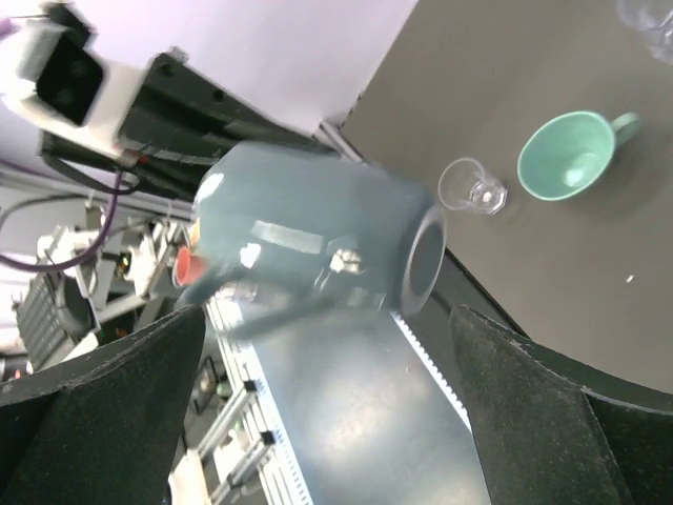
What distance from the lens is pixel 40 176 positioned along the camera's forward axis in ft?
2.230

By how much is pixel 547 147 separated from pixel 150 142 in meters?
0.410

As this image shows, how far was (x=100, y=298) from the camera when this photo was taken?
2.670ft

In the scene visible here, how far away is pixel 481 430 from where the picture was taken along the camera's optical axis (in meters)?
0.119

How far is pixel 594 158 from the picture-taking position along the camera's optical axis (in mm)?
447

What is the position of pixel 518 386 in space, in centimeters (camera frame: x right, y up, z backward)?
(4.2, -3.0, -9.5)

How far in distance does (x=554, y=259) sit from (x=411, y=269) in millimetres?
367

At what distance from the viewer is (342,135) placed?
811mm

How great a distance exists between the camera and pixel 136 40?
63.0 centimetres

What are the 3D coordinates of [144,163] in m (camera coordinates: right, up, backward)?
(-0.120, 0.058, -0.256)

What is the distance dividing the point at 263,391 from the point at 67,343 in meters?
0.372

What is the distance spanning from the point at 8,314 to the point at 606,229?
12.395ft

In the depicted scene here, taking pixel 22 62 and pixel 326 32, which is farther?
pixel 326 32

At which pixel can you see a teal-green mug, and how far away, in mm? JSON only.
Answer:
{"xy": [568, 158], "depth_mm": 464}

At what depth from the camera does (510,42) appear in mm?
556

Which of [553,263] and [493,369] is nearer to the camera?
[493,369]

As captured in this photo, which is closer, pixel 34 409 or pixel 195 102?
pixel 34 409

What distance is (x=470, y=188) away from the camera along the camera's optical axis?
0.568m
